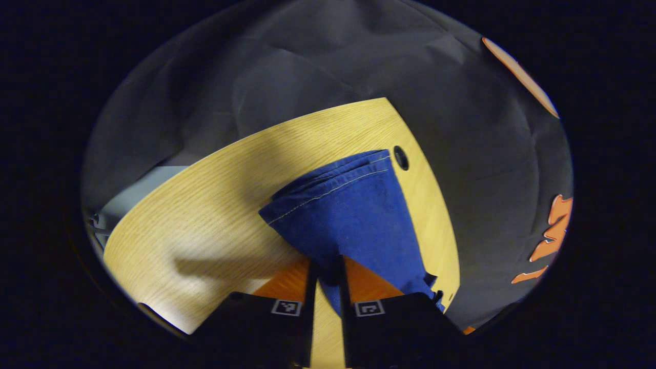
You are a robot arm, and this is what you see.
[INFO] which farther the surface at [447, 150] vs the surface at [334, 239]: surface at [447, 150]
[INFO] 3D distance between the surface at [197, 256] and the surface at [328, 297] (metres): 0.130
[INFO] farther item, the surface at [346, 147] vs the surface at [381, 120]: surface at [381, 120]
[INFO] the surface at [328, 297] depth (from camera) (metres): 0.133
[INFO] the surface at [340, 100] camera range (metres): 0.391
[INFO] the surface at [197, 256] distance from viewpoint (metres): 0.086
